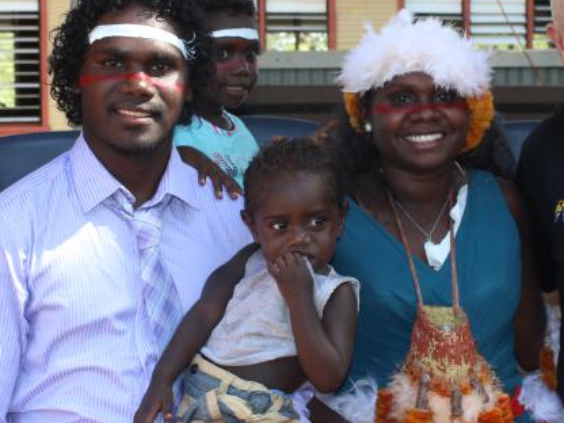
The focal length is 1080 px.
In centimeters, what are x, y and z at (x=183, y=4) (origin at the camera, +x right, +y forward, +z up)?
(-27, 294, 57)

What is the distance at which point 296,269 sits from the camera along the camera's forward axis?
2846 millimetres

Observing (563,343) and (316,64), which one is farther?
(316,64)

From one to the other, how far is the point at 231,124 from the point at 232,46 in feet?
1.34

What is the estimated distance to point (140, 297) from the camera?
273 cm

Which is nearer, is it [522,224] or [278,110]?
[522,224]

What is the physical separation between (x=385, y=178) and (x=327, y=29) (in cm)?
1004

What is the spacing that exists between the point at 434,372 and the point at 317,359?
421 millimetres

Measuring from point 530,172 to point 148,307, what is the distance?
4.10 ft

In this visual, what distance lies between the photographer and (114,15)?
283 cm

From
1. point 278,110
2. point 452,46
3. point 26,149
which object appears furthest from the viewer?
point 278,110

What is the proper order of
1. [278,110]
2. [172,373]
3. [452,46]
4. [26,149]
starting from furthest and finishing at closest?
1. [278,110]
2. [26,149]
3. [452,46]
4. [172,373]

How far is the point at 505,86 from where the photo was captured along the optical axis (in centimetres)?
844

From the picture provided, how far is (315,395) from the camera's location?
10.5 ft

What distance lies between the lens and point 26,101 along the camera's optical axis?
1294 centimetres

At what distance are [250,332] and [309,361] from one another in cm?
20

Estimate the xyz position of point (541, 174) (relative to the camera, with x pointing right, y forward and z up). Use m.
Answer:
(0.77, 3.20, 0.11)

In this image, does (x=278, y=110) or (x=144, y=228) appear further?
(x=278, y=110)

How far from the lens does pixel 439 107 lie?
3169 millimetres

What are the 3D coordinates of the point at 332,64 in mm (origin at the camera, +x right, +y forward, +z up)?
(393, 8303, 1137)

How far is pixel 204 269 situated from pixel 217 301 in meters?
0.14

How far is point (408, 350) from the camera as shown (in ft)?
10.2

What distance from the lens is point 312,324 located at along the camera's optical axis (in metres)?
2.79
